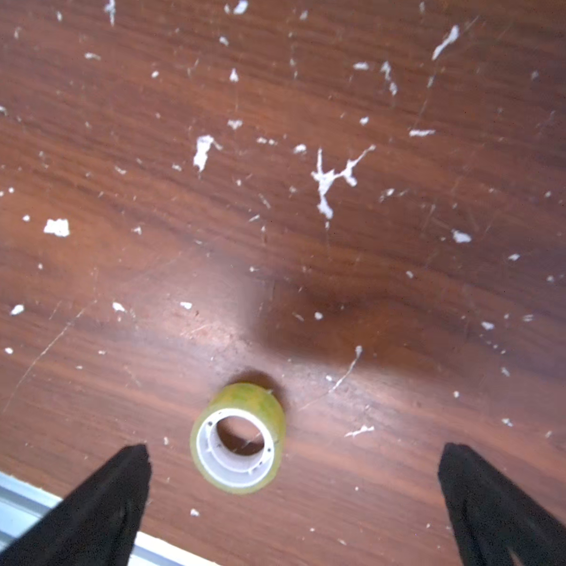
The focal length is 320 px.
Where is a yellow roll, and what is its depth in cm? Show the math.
Location: (240, 474)
Opposite edges: (205, 410), (278, 467)
Span in the image = sqrt((278 - 205)^2 + (467 - 410)^2) = 93 px
Real span ≈ 4.1 cm
Distance = focal length * real span / span in the image = 320 * 4.1 / 93 = 14.1 cm
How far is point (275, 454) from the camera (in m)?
0.143
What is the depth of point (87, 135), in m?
0.155
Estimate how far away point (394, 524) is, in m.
0.158
